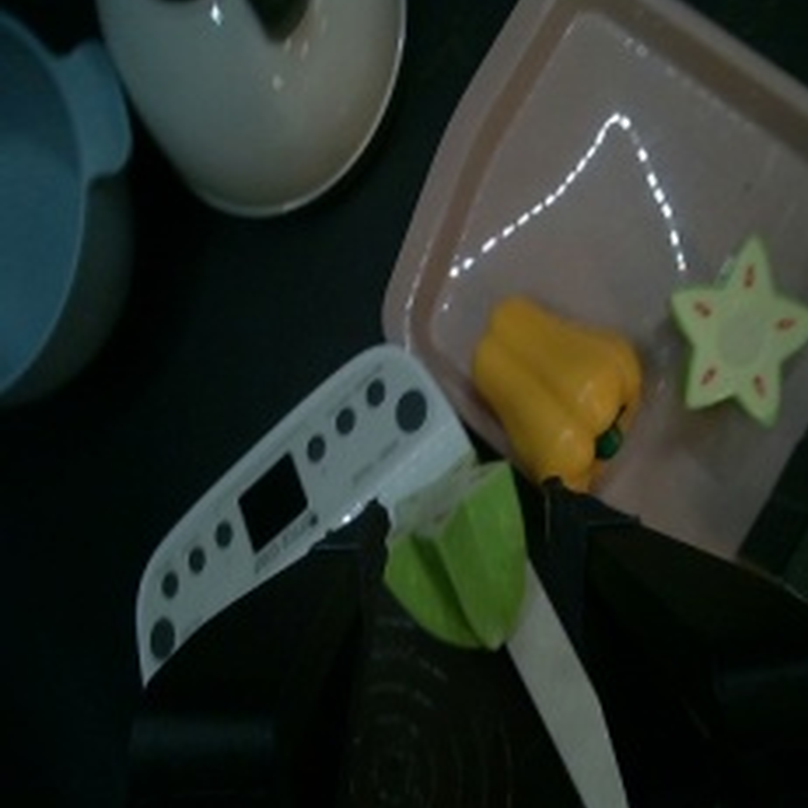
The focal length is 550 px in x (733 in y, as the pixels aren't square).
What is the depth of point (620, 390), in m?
0.18
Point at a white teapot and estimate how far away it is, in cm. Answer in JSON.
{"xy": [246, 89], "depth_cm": 19.3}
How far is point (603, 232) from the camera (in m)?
0.23
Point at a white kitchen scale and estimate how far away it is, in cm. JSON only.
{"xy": [281, 508], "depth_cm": 21.1}
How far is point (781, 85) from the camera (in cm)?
20.7
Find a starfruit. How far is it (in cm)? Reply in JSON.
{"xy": [739, 327], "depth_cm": 19.0}
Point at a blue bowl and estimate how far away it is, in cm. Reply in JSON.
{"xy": [43, 194], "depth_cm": 26.3}
